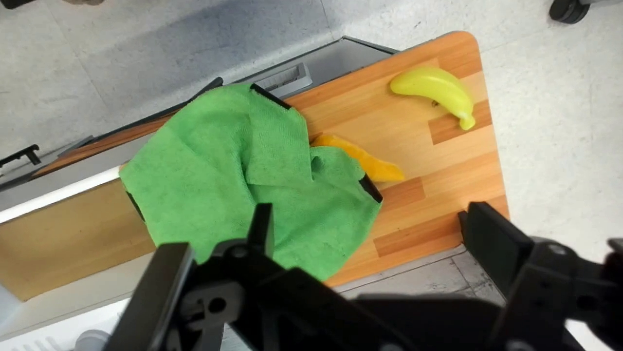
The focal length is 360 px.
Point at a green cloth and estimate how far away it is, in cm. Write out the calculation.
Location: (209, 171)
Endpoints: (160, 127), (343, 265)
Span in pixels = sqrt((343 - 160)^2 + (265 - 127)^2) = 229 px
True span ≈ 27.5 cm
Depth = focal length * true span / span in pixels = 360 * 27.5 / 229 = 43.2 cm
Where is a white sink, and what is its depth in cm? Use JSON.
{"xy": [93, 292], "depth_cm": 52.0}
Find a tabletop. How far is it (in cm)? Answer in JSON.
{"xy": [433, 156], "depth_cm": 40.6}
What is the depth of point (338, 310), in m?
0.082
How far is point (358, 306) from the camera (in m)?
0.084
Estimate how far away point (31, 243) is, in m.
0.531
